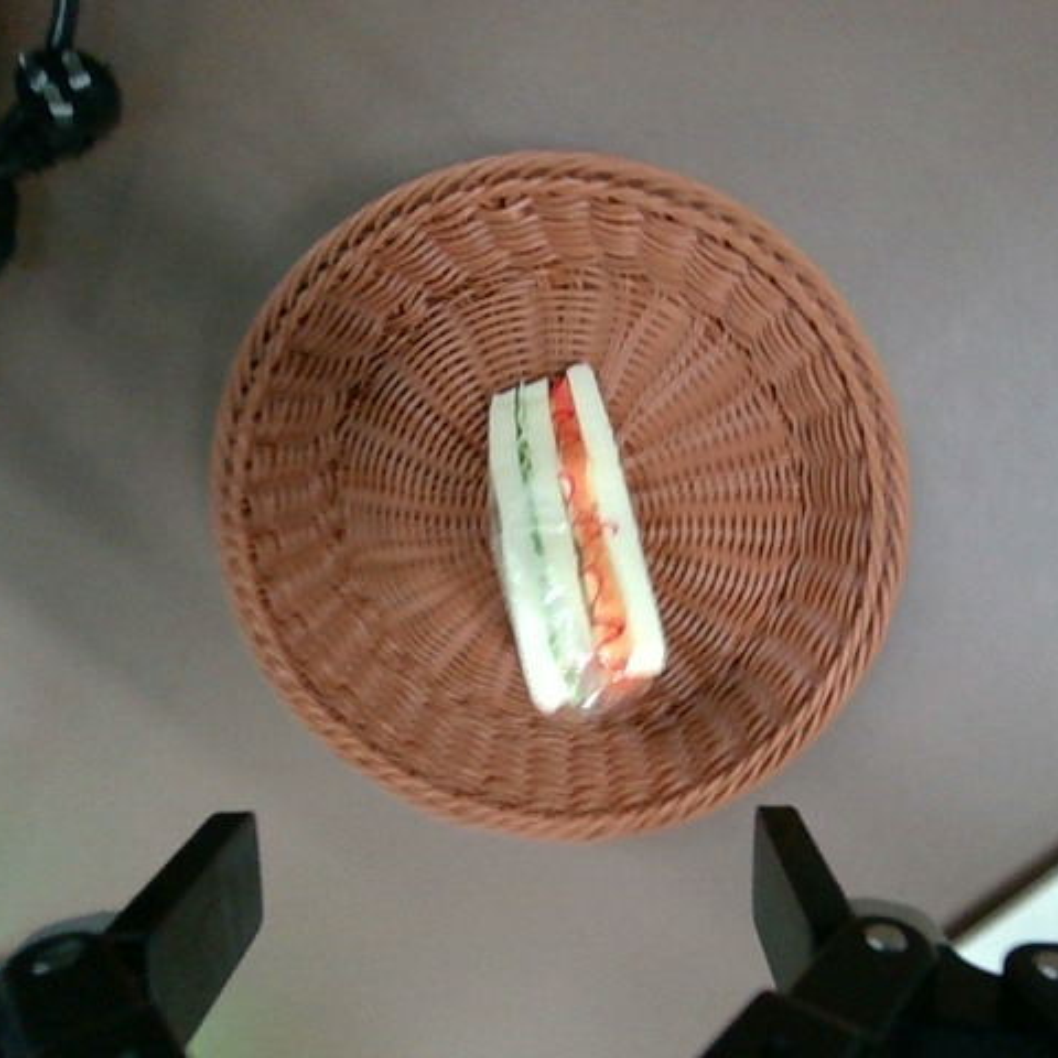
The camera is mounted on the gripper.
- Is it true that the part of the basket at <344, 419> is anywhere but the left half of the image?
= no
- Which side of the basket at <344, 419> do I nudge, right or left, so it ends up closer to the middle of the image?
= left
